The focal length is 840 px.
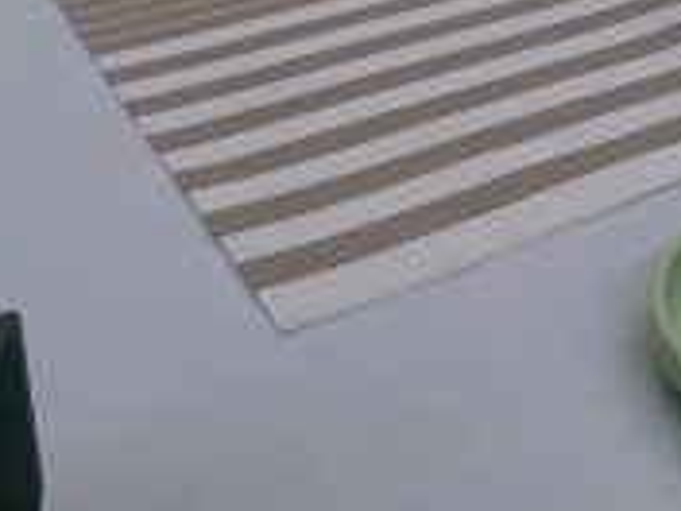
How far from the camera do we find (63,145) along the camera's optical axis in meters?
0.25

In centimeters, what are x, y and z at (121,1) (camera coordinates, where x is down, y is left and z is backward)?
(-9.5, 8.2, -32.6)

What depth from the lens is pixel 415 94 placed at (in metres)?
0.27

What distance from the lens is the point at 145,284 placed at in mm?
203

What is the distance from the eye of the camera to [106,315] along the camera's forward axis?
19.5cm

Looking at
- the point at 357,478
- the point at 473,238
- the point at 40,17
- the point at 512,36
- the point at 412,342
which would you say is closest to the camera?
the point at 357,478

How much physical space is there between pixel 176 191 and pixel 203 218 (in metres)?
0.01

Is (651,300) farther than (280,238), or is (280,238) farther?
(280,238)

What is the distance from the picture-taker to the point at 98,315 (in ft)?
0.64

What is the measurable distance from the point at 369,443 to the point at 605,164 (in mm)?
116

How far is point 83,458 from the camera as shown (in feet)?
0.54

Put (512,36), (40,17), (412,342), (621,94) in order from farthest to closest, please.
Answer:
(40,17)
(512,36)
(621,94)
(412,342)

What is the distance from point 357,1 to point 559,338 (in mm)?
180

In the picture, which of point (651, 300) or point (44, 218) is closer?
point (651, 300)

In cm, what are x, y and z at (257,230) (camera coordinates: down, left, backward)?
(-0.6, 2.1, -21.7)

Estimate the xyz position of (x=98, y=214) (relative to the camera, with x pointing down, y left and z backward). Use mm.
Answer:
(-10, 64, -224)

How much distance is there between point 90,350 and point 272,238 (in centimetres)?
5.4

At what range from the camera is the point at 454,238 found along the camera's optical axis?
0.695 feet

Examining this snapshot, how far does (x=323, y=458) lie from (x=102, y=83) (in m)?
0.17

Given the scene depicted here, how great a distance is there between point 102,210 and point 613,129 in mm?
146

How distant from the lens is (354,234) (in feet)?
0.70

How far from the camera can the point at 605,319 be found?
18.9 cm

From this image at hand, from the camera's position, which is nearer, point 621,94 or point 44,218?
point 44,218
